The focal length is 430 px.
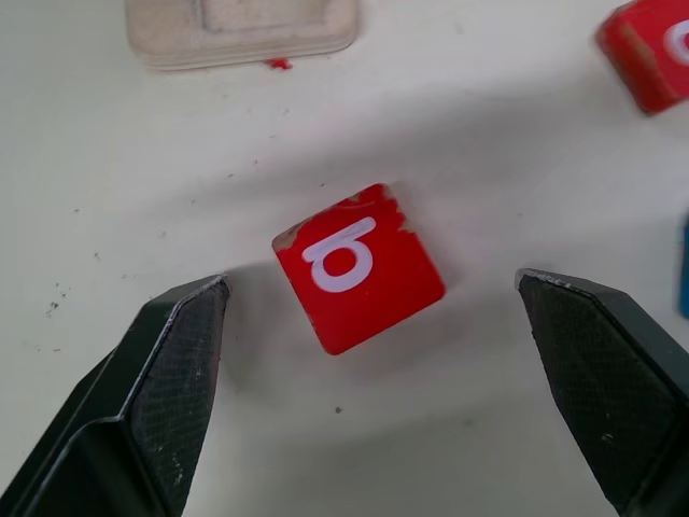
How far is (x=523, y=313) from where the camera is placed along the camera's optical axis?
10.2 cm

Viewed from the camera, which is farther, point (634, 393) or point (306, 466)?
point (306, 466)

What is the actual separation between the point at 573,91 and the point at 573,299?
0.220ft

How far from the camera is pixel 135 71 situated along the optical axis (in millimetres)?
111

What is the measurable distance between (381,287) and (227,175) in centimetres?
5.0

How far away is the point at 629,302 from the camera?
0.237ft

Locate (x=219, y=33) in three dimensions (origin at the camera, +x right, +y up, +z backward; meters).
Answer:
(-0.032, 0.060, -0.112)

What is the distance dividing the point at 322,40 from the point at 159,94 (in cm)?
4.6

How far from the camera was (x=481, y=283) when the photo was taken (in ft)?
0.340

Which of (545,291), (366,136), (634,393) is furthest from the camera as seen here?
(366,136)

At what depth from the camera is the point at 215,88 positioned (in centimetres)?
11.3

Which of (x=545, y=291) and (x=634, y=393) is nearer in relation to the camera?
(x=634, y=393)

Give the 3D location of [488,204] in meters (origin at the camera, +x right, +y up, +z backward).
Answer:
(0.038, 0.014, -0.109)

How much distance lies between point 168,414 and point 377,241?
0.185 ft

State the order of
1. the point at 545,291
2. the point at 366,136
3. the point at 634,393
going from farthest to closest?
the point at 366,136, the point at 545,291, the point at 634,393

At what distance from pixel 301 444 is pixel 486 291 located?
0.184 feet

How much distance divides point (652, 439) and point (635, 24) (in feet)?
0.346

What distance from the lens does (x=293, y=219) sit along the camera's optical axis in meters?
0.108

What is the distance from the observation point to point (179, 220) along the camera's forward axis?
108 millimetres

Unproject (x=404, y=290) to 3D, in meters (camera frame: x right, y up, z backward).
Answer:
(0.015, -0.007, -0.097)

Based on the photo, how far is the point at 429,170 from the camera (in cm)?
11.1

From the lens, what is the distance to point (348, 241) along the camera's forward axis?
0.100m
